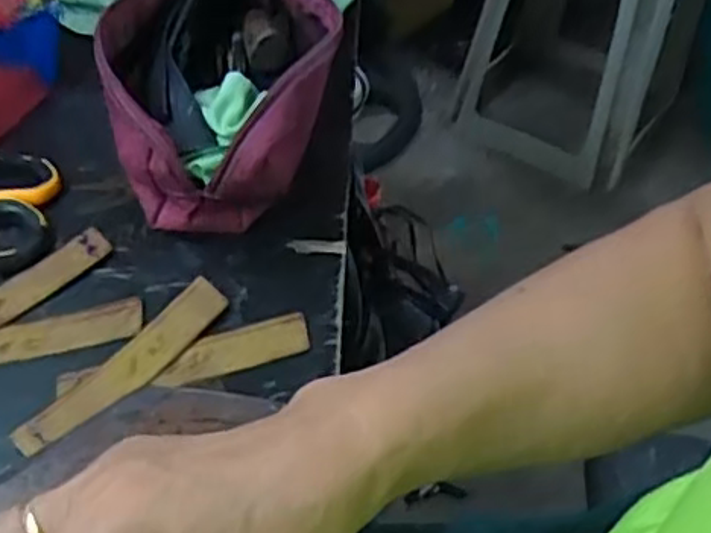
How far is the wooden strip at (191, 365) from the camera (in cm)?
41.4
